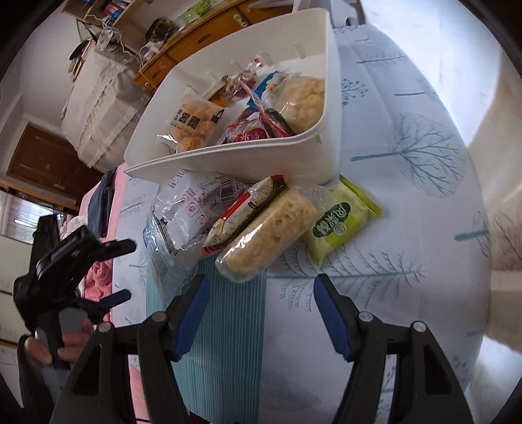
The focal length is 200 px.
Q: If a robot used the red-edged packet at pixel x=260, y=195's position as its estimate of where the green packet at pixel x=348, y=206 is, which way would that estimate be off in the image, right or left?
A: left
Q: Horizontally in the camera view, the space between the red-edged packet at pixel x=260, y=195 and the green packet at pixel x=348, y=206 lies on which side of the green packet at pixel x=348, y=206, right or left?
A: left
